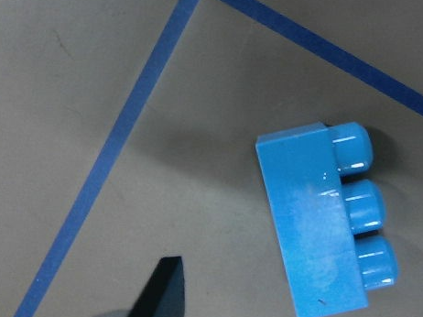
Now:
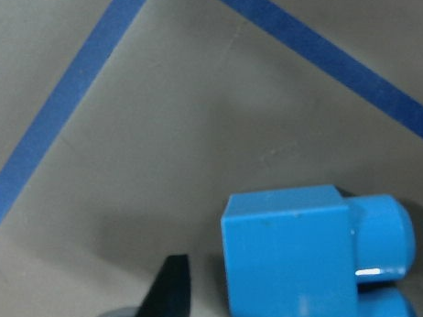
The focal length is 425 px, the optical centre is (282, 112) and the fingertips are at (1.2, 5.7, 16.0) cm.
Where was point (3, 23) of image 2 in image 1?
[104, 37]
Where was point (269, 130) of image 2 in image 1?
[277, 90]
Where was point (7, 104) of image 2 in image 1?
[111, 86]
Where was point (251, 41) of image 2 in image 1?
[260, 35]
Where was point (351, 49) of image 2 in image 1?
[324, 34]
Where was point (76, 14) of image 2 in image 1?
[149, 27]
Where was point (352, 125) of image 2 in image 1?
[329, 82]
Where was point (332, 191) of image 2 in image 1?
[320, 124]
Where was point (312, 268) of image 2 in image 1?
[311, 166]
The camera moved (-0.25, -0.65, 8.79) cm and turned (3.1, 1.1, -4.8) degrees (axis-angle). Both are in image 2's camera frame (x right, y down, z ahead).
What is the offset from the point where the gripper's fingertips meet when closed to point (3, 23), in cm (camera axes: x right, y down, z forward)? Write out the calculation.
In image 1: (104, 37)
Lens distortion: small
With the camera's turn undone = (104, 37) rotated by (-3.1, -1.1, 4.8) degrees = (102, 45)
Shift in x = 102 - 3 = 99 px
Pixels from centre = 102 - 282 = -180 px
Depth = (focal length * move right - pixels from centre * move ahead) / shift = (425 * (-0.25) - (-180) * 8.79) / 99 = (-106.25 - (-1582.2)) / 99 = 1475.95 / 99 = 14.9 cm
Right of the camera = (x - centre x) * depth / focal length = (3 - 282) * 14.9 / 425 = -9.8 cm
Down from the camera = (y - centre y) * depth / focal length = (23 - 112) * 14.9 / 425 = -3.1 cm
From the fingertips = (right, down, depth) - fingertips = (-9.8, -3.1, 14.9) - (1.2, 5.7, 16.0) = (-11.0, -8.8, -1.1) cm
Is that point where the fingertips would close? no
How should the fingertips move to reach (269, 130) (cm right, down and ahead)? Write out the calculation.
In image 1: (277, 90)
Lens distortion: small
With the camera's turn undone = (277, 90) rotated by (-3.1, -1.1, 4.8) degrees = (270, 112)
Shift in y = 112 - 130 = -18 px
Pixels from centre = 112 - 112 = 0 px
Depth = (focal length * move down - pixels from centre * move ahead) / shift = (425 * (-0.65) - 0 * 8.79) / (-18) = (-276.25 - 0) / (-18) = -276.25 / (-18) = 15.3 cm
Right of the camera = (x - centre x) * depth / focal length = (269 - 282) * 15.3 / 425 = -0.5 cm
Down from the camera = (y - centre y) * depth / focal length = (130 - 112) * 15.3 / 425 = 0.6 cm
From the fingertips = (right, down, depth) - fingertips = (-0.5, 0.6, 15.3) - (1.2, 5.7, 16.0) = (-1.7, -5.1, -0.7) cm
Is that point where the fingertips would close? no
